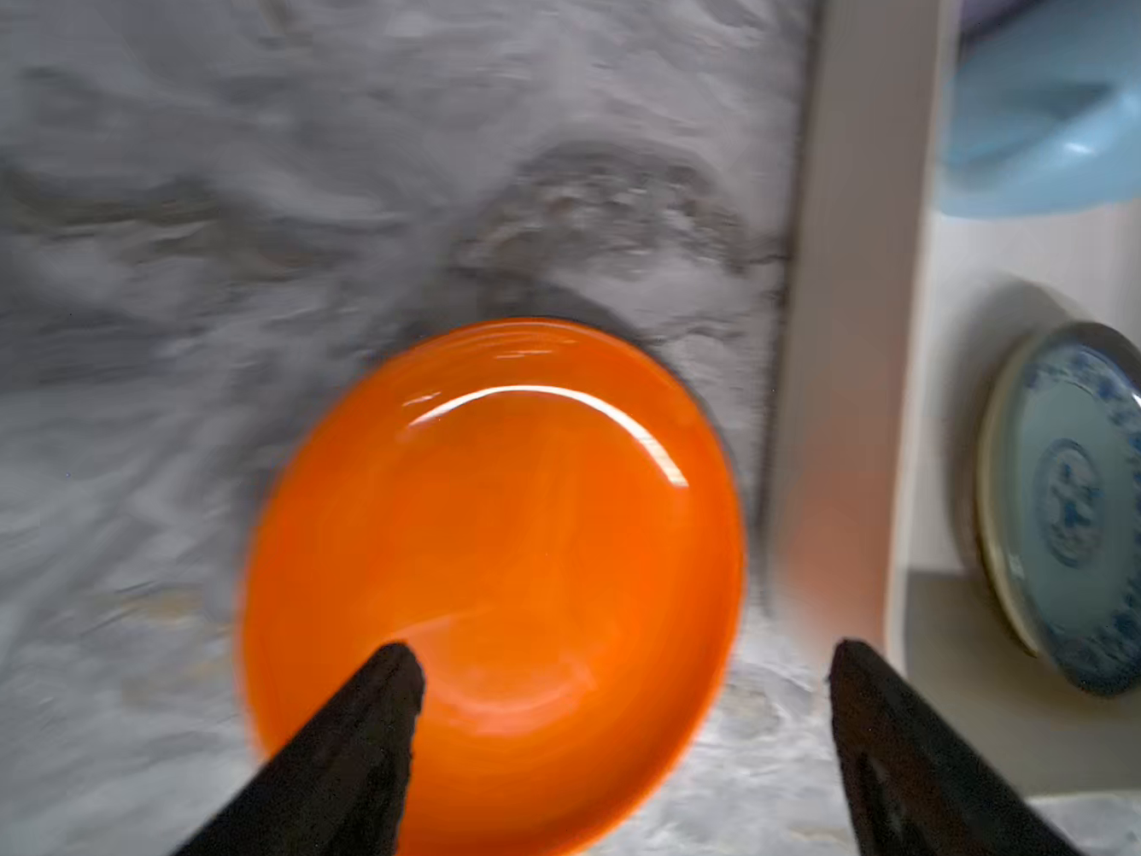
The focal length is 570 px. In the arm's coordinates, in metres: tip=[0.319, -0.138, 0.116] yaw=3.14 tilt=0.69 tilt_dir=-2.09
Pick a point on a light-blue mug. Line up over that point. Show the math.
Light-blue mug: pixel (1127, 92)
Going straight down, the gripper lands at: (503, 553)
Offset right in the picture ~ 0.178 m
Offset up in the picture ~ 0.135 m
Picture right, in the arm's axes = (cos(yaw), sin(yaw)) = (cos(3.14), sin(3.14)) = (-1.000, 0.002)
Picture up, in the arm's axes = (-sin(yaw), cos(yaw)) = (-0.002, -1.000)
Move = offset right * picture right + offset up * picture up = 0.178 * (-1.000, 0.002) + 0.135 * (-0.002, -1.000) = (-0.178, -0.135) m
Target = tip + move = (0.319, -0.138) + (-0.178, -0.135) = (0.141, -0.273) m
Distance to move = sqrt((-0.178)**2 + (-0.135)**2) = 0.223 m
Lined up already (within 0.02 m)? 0.223 >= 0.02, so no
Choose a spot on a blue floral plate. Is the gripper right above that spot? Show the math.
Blue floral plate: pixel (1081, 470)
Going straight down, the gripper lands at: (503, 553)
Offset right in the picture ~ 0.275 m
Offset up in the picture ~ 0.016 m
Picture right, in the arm's axes = (cos(yaw), sin(yaw)) = (cos(3.14), sin(3.14)) = (-1.000, 0.002)
Picture up, in the arm's axes = (-sin(yaw), cos(yaw)) = (-0.002, -1.000)
Move = offset right * picture right + offset up * picture up = 0.275 * (-1.000, 0.002) + 0.016 * (-0.002, -1.000) = (-0.275, -0.015) m
Target = tip + move = (0.319, -0.138) + (-0.275, -0.015) = (0.044, -0.153) m
Distance to move = sqrt((-0.275)**2 + (-0.015)**2) = 0.275 m
Lined up (within 0.02 m)? 0.275 >= 0.02, so no
